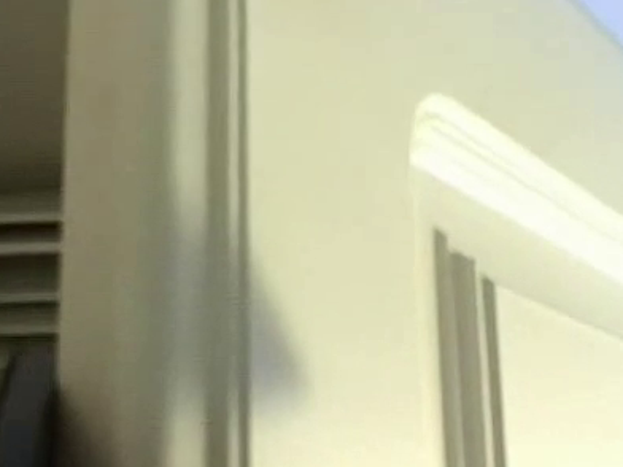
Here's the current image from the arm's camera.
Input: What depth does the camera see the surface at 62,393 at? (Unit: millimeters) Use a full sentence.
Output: Seen from the camera, the surface at 62,393 lies at a depth of 143 mm.
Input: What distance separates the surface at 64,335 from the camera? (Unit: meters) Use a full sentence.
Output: The surface at 64,335 lies at roughly 0.145 m from the camera.
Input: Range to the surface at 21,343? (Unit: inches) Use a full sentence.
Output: Measured from the camera, the surface at 21,343 is 13.5 in away.
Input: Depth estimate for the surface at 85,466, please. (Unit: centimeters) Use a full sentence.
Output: The depth of the surface at 85,466 is 13.9 cm.
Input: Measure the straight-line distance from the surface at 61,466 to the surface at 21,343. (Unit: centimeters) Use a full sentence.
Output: The surface at 21,343 lies at a distance from the surface at 61,466 of about 21.1 cm.
